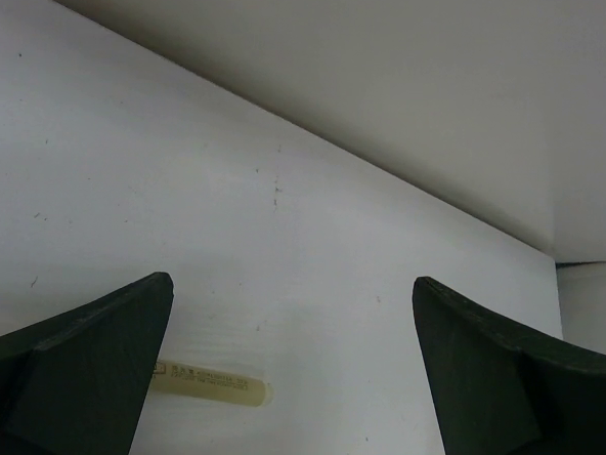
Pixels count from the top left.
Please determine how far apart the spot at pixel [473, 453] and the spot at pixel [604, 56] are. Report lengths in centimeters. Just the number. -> 17.2
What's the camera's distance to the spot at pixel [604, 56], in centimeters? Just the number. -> 17.0
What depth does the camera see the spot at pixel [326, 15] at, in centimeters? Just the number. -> 15.6
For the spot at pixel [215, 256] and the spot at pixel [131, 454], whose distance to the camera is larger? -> spot at pixel [215, 256]
